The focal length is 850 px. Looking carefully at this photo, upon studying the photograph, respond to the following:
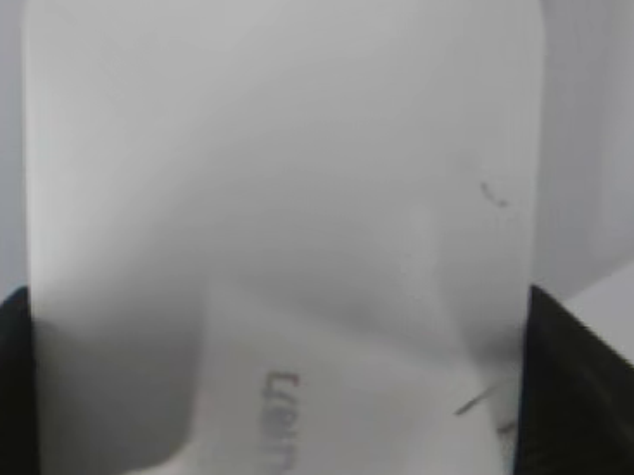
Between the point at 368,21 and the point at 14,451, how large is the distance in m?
0.064

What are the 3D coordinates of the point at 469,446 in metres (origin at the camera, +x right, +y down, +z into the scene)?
(0.020, 0.027, 0.117)

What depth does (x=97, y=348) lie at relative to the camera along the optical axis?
110 mm

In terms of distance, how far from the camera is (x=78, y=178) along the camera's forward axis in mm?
103

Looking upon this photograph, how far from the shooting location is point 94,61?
0.330 feet

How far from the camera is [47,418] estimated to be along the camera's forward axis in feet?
0.348

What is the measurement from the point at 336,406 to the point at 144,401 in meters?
0.025

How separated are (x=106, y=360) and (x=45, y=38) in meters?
0.041

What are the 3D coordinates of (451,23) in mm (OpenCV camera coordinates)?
(16, -26, 102)

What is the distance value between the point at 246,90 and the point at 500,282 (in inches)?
1.57

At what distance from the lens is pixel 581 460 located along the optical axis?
9.1cm

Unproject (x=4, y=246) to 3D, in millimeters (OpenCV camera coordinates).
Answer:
(-48, 1, 129)

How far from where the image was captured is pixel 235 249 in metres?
0.107

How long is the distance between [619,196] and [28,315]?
0.084 m

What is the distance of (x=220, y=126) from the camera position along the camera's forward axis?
10.3cm

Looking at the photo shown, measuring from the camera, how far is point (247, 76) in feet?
0.335

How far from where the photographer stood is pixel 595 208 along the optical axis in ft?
0.415
